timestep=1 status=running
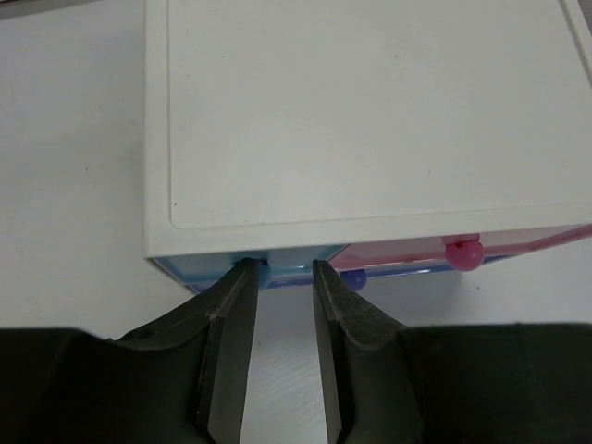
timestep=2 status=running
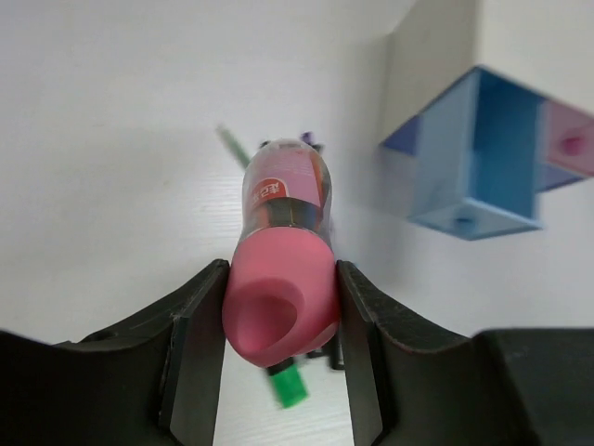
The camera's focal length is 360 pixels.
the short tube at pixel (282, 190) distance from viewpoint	166 millimeters
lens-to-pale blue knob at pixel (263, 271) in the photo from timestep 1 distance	156 millimeters
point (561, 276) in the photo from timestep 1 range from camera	330 millimeters
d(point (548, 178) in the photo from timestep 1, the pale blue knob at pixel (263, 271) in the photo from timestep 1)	135 millimeters
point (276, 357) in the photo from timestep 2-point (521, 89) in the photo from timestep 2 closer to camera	point (276, 357) in the photo from timestep 2
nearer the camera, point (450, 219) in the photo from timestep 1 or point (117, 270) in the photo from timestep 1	point (450, 219) in the photo from timestep 1
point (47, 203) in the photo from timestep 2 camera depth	313 millimeters
